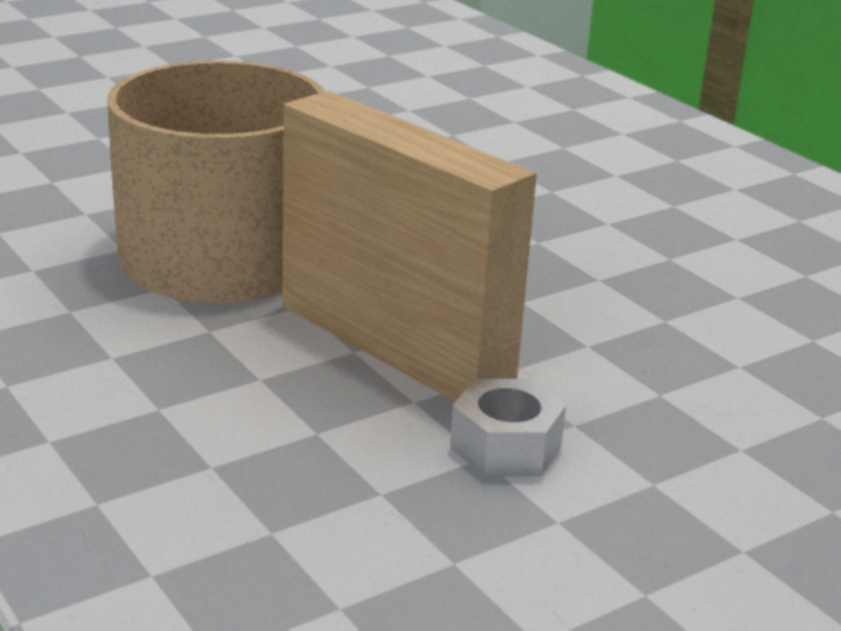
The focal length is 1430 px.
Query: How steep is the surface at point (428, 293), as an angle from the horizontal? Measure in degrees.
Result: about 90 degrees
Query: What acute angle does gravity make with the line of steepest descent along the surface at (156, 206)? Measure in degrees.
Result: about 1 degree
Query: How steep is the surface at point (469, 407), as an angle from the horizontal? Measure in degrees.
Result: about 1 degree
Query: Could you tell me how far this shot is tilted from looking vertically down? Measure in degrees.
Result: about 61 degrees
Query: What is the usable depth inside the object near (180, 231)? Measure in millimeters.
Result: about 78 mm
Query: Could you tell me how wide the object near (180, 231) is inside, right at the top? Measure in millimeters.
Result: about 95 mm
